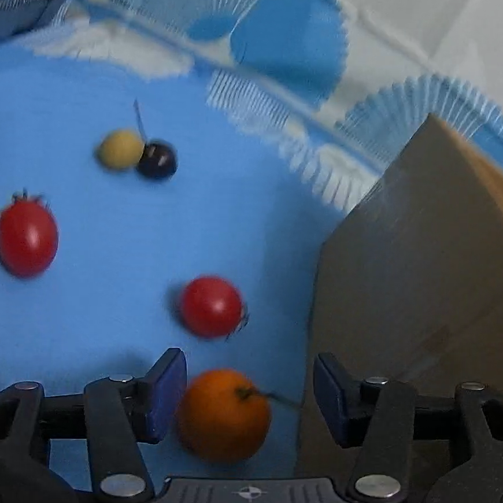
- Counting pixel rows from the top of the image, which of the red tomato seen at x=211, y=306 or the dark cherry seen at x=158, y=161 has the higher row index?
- the red tomato
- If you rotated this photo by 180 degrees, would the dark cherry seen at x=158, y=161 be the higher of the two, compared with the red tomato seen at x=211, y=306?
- no
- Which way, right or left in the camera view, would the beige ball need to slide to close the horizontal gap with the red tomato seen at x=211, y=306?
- right
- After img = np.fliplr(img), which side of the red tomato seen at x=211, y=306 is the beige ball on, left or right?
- right
